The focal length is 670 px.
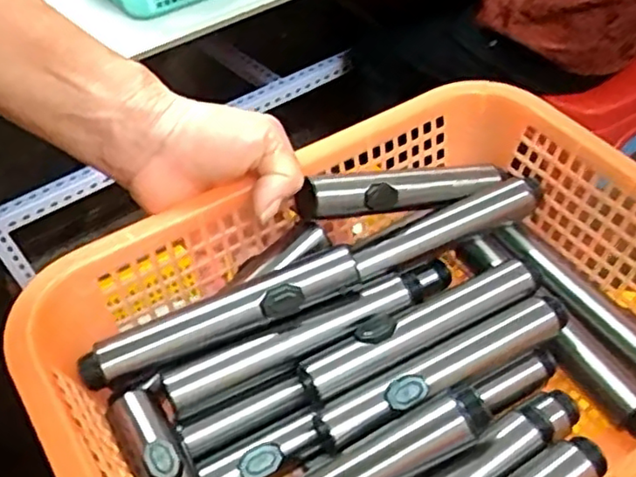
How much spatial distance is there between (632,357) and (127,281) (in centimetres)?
28.4

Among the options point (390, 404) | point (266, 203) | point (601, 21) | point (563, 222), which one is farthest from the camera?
point (601, 21)

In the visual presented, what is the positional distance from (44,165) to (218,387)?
1574 mm

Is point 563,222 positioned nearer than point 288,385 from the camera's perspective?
No

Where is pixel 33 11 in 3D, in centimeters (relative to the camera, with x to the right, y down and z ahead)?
(-14.1, -11.3, 33.1)

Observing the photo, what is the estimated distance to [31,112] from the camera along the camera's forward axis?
346mm

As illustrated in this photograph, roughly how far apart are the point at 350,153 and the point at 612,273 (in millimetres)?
172

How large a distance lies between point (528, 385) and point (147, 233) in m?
0.22

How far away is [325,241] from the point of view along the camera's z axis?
0.39m

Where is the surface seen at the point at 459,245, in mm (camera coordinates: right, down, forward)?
(87, 4, 410)

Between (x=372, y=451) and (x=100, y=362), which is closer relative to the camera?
(x=372, y=451)

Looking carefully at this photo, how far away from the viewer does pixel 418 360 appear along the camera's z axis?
34.4cm

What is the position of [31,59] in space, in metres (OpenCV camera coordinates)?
(-0.144, -0.090, 0.335)

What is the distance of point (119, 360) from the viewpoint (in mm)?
337

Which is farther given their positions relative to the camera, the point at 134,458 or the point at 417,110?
the point at 417,110

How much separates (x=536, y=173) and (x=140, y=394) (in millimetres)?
273

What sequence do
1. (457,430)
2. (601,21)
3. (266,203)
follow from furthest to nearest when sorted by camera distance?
(601,21) > (266,203) > (457,430)

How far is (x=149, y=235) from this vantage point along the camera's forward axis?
1.153 ft

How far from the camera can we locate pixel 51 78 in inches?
13.34

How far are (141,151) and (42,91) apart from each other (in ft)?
0.19

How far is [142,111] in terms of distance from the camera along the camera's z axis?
350 mm

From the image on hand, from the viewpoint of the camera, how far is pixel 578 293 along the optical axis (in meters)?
0.41

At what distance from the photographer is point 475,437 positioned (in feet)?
0.96
